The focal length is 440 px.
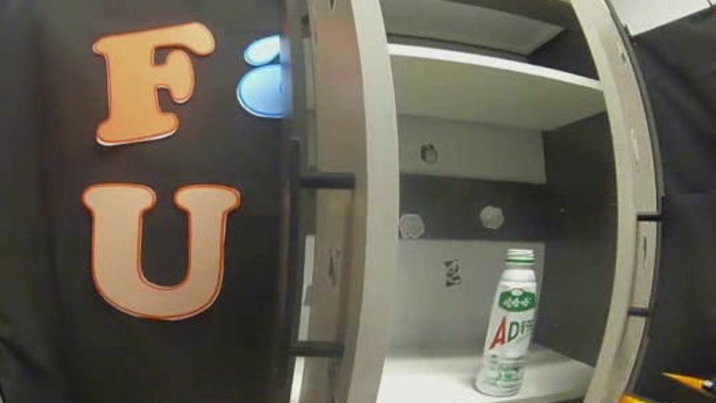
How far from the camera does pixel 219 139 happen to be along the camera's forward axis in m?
0.84

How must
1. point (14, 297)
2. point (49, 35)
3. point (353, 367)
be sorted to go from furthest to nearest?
point (49, 35) > point (14, 297) > point (353, 367)

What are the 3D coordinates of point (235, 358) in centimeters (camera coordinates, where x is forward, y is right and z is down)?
(81.3, -23.3, 36.8)

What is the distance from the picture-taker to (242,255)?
2.714ft

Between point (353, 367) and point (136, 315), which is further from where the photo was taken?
point (136, 315)

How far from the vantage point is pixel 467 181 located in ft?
2.61

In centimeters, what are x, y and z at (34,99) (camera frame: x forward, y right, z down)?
(76.1, -70.4, -29.1)

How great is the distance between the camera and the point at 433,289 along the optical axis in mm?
759

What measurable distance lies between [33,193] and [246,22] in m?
0.66

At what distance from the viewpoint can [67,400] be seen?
0.72 meters

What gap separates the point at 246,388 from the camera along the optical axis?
816 mm

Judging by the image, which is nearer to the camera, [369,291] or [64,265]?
[369,291]

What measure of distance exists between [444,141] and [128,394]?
2.878ft

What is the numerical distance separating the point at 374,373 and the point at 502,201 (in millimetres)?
681

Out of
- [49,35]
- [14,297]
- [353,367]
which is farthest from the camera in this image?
[49,35]

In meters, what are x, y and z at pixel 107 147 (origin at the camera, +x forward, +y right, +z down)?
(0.786, -0.509, -0.139)

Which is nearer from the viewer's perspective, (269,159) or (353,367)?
(353,367)

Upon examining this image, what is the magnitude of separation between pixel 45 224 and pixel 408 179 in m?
0.76

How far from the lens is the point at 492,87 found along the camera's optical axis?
0.61m

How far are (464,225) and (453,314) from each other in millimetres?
175

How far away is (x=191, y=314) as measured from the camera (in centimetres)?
79.7

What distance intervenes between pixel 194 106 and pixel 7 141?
0.44m

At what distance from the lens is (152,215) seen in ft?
2.60
